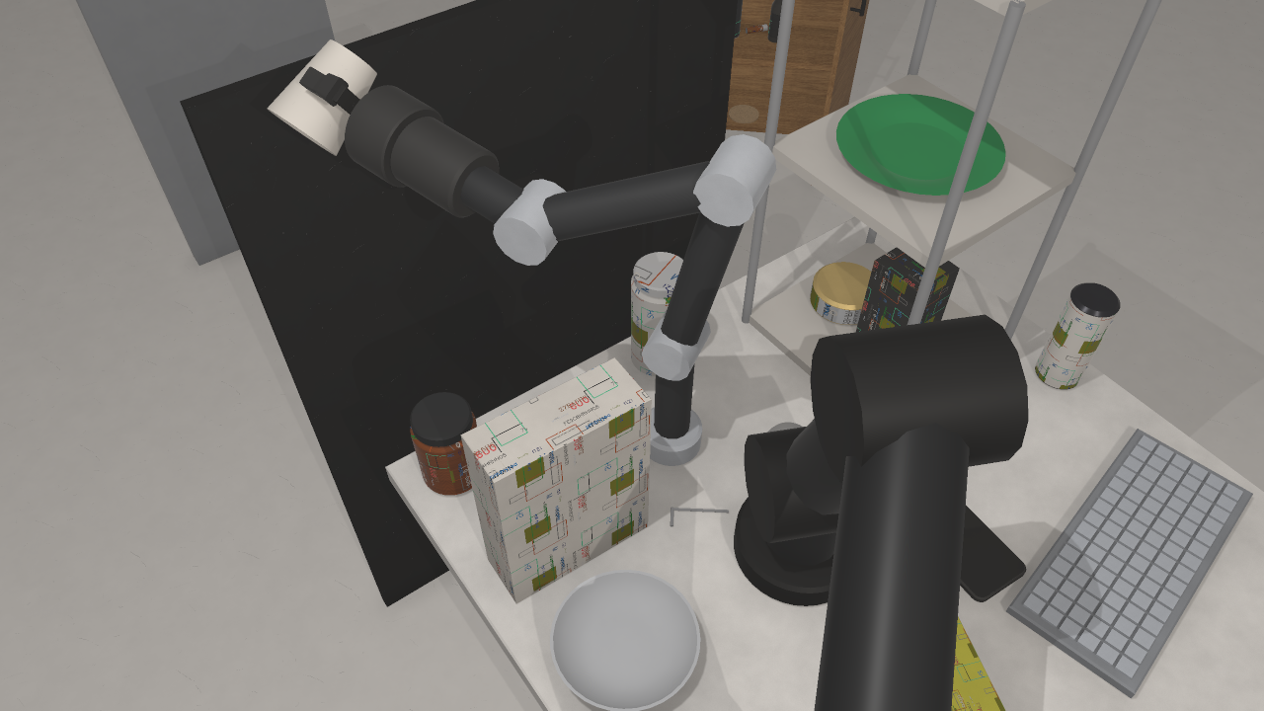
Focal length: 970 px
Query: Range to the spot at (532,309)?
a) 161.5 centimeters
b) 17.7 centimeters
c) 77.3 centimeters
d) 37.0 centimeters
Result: a
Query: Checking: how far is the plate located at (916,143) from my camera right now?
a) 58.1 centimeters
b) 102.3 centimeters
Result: b
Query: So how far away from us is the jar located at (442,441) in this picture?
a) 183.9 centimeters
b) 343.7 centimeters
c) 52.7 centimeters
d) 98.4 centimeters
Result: d
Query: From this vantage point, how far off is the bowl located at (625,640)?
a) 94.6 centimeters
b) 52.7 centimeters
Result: a
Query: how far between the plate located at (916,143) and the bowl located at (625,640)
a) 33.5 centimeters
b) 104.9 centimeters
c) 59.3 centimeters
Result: c
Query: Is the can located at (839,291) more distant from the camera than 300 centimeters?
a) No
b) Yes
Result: a
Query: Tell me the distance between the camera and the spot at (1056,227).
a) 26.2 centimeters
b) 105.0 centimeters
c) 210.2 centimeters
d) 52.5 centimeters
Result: b
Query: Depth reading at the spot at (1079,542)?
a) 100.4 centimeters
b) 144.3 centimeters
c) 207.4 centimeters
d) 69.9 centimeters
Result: a
